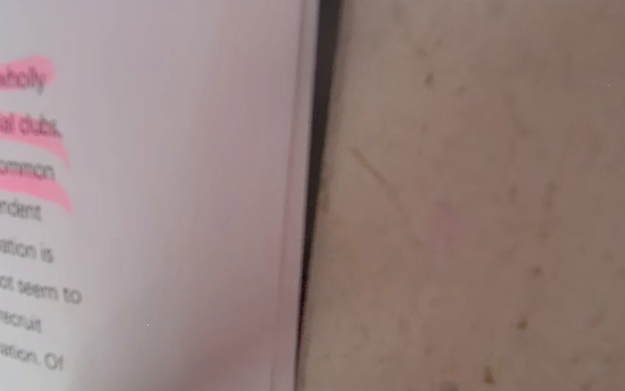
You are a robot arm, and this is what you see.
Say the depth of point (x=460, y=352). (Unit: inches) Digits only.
3.4
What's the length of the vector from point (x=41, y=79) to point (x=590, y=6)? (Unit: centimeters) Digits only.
7.7
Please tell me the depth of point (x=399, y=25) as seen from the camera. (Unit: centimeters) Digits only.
7.6
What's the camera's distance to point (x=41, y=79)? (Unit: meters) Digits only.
0.078
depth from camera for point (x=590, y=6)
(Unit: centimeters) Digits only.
7.5
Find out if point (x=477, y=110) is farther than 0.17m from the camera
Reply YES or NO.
NO.
